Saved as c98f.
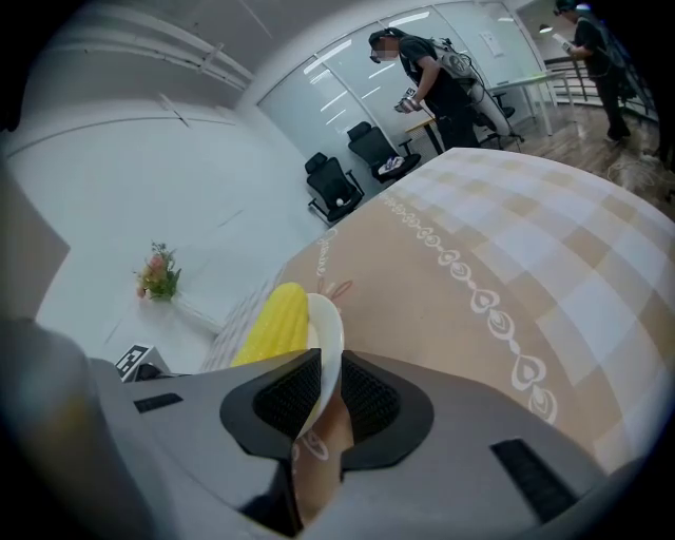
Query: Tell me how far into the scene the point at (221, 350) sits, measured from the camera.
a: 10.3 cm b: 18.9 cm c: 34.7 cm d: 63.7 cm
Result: c
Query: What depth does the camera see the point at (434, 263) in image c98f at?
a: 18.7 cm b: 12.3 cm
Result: b
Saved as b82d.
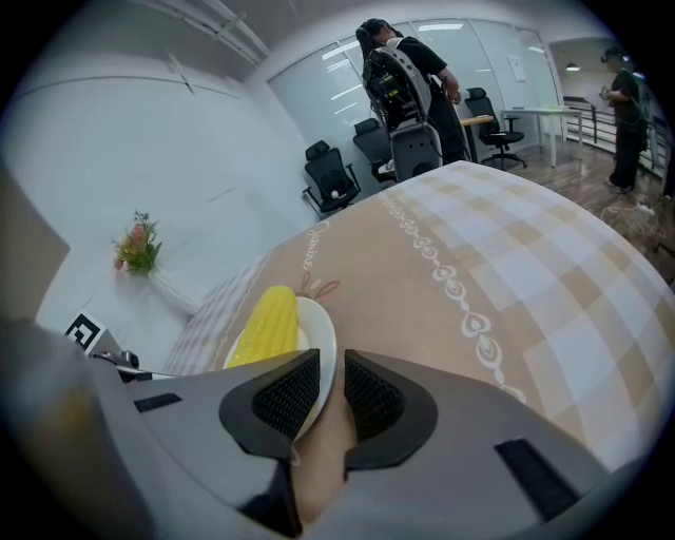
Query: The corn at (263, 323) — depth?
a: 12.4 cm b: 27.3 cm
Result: a
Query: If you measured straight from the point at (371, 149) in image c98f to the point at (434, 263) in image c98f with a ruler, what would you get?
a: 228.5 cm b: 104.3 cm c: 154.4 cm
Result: a
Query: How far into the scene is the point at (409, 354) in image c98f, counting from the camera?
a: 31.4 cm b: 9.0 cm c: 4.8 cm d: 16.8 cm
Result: b
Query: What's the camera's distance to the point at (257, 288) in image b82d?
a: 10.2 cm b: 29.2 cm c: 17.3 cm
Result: b
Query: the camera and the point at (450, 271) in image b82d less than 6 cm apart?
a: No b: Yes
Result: a
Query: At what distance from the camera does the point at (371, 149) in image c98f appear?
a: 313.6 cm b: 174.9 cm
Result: b
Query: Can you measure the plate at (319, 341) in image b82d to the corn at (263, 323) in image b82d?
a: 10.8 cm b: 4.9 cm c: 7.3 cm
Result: b
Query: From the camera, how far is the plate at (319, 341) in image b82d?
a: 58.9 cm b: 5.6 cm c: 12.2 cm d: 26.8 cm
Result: c
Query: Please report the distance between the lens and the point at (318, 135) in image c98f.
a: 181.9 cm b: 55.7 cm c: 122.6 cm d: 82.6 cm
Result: a
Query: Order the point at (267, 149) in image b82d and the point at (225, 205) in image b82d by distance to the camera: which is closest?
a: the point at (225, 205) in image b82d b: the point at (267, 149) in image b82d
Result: a
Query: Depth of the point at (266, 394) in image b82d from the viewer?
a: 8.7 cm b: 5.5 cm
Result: b
